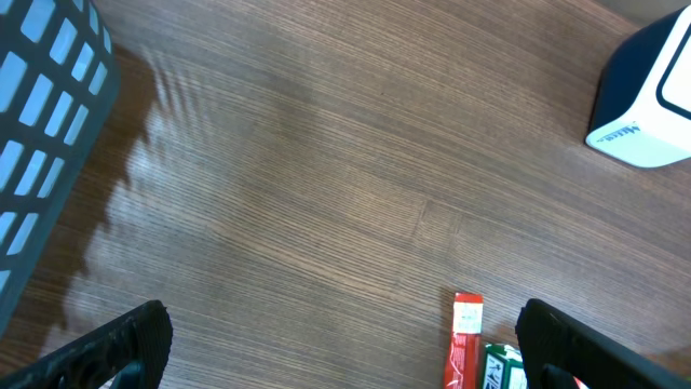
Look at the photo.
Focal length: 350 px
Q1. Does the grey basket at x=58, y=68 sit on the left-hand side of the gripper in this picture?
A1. Yes.

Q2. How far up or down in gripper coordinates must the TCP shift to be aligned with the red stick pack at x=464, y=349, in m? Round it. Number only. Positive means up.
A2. -0.18

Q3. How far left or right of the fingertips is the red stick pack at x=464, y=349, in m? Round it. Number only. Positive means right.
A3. 0.10

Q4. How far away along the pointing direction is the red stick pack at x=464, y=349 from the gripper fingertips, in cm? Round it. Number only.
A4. 14

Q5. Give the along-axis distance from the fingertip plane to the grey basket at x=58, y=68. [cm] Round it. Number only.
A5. 13

